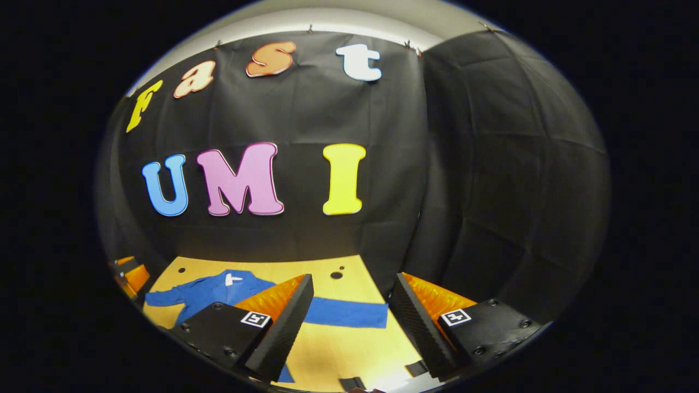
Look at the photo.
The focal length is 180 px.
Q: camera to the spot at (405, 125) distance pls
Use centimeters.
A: 64.4 centimeters
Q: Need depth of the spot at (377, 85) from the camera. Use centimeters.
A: 56.3 centimeters
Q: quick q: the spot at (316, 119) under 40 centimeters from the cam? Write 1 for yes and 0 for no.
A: 0
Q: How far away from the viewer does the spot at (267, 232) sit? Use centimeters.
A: 68.5 centimeters
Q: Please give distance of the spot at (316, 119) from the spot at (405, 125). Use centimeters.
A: 36.2 centimeters
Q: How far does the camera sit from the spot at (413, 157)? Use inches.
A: 27.6 inches
